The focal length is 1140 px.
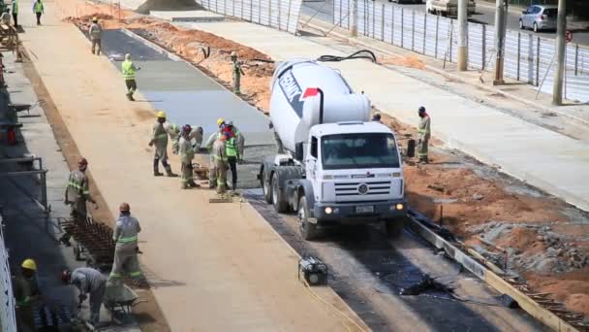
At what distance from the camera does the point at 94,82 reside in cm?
4288

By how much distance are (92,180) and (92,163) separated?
6.38ft

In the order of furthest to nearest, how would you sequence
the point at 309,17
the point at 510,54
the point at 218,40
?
1. the point at 309,17
2. the point at 218,40
3. the point at 510,54

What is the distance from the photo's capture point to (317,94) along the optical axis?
2411 cm

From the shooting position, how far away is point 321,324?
17.9m

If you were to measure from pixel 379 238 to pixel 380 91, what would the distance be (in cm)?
1866

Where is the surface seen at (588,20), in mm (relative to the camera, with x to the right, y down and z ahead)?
(17319, -8531, 67438)

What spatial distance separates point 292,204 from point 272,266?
3.43 m

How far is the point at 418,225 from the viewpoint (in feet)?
77.0

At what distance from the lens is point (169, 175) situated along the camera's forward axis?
2812cm

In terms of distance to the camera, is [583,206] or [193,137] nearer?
[583,206]

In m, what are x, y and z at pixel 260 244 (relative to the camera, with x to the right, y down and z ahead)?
(-0.67, 1.52, 22.38)

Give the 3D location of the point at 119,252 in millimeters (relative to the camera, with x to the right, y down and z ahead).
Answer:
(-2885, 1431, 18891)

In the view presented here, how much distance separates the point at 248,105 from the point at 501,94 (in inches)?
390

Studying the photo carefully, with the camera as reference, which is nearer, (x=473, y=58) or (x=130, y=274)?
(x=130, y=274)

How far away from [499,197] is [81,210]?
9.23m

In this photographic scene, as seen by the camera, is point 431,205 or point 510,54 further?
point 510,54

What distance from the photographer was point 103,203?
2542 centimetres

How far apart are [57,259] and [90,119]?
49.4 feet

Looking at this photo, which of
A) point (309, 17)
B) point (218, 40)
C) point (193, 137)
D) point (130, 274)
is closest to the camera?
point (130, 274)

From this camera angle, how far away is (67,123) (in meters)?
34.9

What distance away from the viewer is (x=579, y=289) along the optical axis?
1942 cm

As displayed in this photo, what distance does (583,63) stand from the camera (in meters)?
41.3
